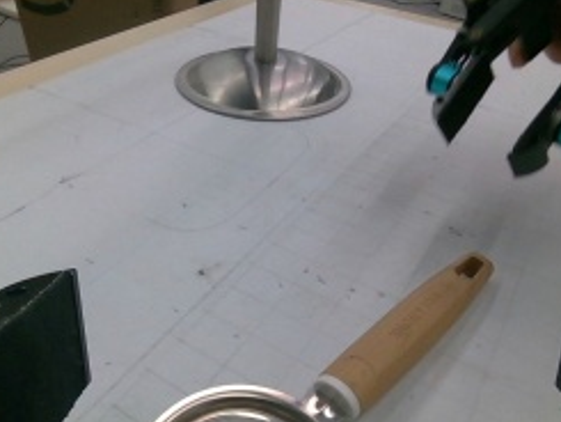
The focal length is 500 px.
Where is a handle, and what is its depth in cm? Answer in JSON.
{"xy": [392, 347], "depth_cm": 19.6}
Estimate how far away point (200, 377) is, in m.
0.201
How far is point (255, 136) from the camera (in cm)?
35.4
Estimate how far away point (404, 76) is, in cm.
45.6
